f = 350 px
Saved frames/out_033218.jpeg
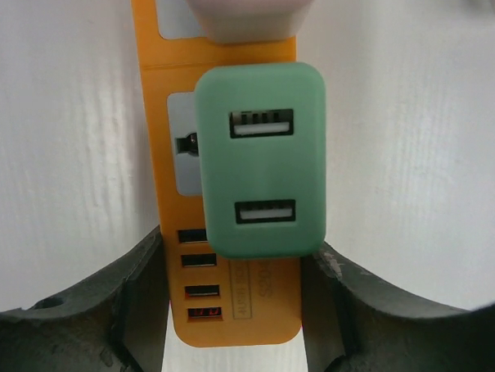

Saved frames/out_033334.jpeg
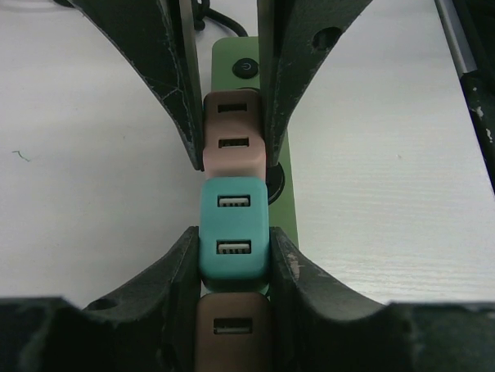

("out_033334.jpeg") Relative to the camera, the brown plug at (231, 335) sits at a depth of 0.107 m.
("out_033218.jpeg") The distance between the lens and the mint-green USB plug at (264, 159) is 0.087 m.
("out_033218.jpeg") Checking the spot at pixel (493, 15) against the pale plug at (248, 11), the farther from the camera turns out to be the spot at pixel (493, 15).
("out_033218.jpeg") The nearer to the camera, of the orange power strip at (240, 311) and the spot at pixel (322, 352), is the spot at pixel (322, 352).
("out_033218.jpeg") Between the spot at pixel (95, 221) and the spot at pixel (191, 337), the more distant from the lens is the spot at pixel (95, 221).
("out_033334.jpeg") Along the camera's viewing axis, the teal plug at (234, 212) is 0.123 m out.
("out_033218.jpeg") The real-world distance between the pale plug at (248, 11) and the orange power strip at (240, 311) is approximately 0.094 m.
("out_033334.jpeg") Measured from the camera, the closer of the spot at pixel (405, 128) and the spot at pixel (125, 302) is the spot at pixel (125, 302).
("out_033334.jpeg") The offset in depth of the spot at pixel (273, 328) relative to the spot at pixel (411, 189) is -0.108 m.
